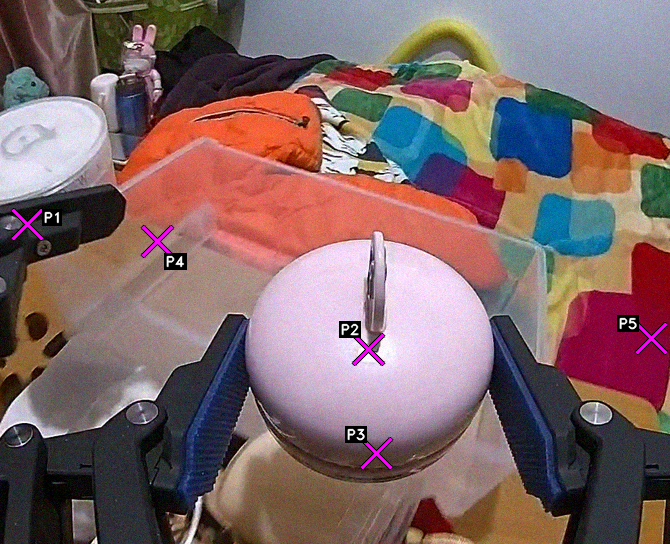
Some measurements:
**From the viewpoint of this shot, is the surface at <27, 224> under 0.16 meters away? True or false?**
True

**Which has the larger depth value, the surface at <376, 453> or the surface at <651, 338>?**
The surface at <651, 338>

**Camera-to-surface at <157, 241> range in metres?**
0.296 meters

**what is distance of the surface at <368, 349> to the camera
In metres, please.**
0.090 meters

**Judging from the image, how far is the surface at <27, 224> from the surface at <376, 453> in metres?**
0.109 meters

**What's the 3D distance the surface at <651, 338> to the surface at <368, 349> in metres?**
0.494 meters

